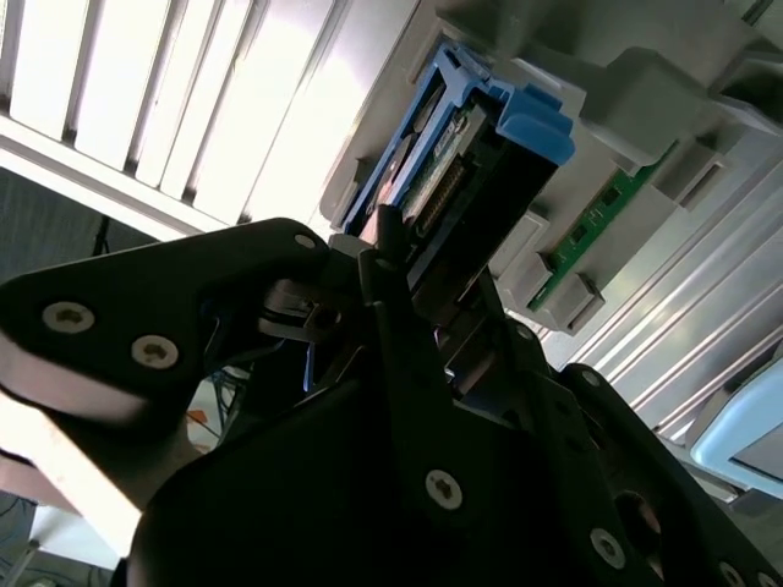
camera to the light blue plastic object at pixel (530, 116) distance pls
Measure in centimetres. About 10.9 centimetres
